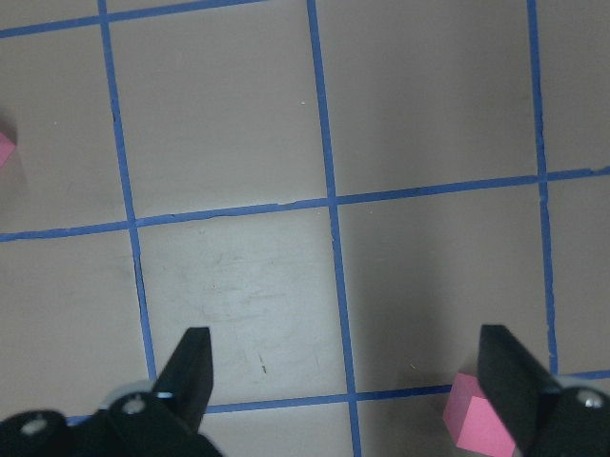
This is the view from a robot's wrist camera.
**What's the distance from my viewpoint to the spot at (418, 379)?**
526 millimetres

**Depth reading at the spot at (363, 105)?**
500 millimetres

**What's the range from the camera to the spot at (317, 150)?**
506 millimetres

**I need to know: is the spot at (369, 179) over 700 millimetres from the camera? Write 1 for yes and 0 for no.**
0

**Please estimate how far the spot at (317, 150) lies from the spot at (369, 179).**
67 millimetres

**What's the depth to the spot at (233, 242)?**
519 millimetres

